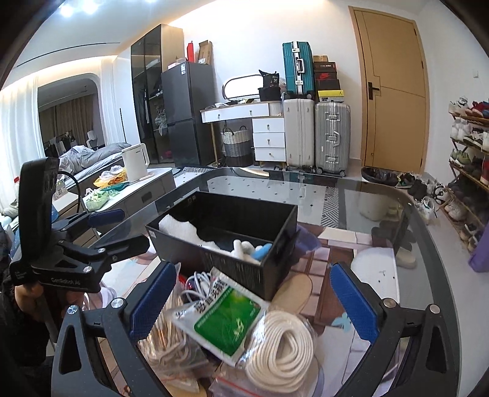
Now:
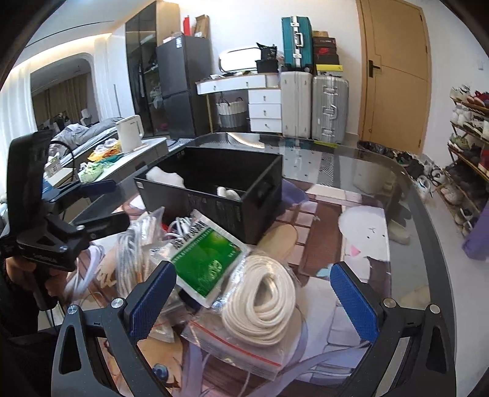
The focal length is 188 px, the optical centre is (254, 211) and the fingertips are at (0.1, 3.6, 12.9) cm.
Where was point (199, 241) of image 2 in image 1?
[221, 302]
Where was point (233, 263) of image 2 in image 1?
[254, 321]
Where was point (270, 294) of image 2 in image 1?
[290, 347]
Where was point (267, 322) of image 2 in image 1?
[288, 373]
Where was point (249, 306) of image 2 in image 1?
[271, 360]
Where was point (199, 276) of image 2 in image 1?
[224, 338]
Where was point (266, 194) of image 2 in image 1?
[283, 248]
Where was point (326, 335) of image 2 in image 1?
[341, 378]
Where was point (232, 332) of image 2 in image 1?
[256, 384]
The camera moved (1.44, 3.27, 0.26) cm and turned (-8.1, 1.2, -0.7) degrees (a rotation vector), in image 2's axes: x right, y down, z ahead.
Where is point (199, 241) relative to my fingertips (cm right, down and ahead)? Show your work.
Match in image 1: (221, 302)
Lens distortion: too large to triangulate
Depth by eye ~ 15.9 cm
Right of the camera ~ -4.8 cm
Down from the camera ~ 2.6 cm
From the fingertips = (right, down, depth) - fingertips = (-4.8, 2.6, 15.9) - (0.1, 3.6, 12.9) = (-4.9, -1.0, 3.0) cm
Would the fingertips close on that exact spot? no
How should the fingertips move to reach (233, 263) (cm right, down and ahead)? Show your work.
Match in image 1: (254, 321)
Lens distortion: too large to triangulate
Depth by eye ~ 15.9 cm
Right of the camera = (x - centre x) * depth / focal length = (233 - 254) * 15.9 / 188 = -1.8 cm
Down from the camera = (y - centre y) * depth / focal length = (263 - 211) * 15.9 / 188 = 4.4 cm
From the fingertips = (right, down, depth) - fingertips = (-1.8, 4.4, 15.9) - (0.1, 3.6, 12.9) = (-1.9, 0.8, 3.0) cm
Would the fingertips close on that exact spot? no
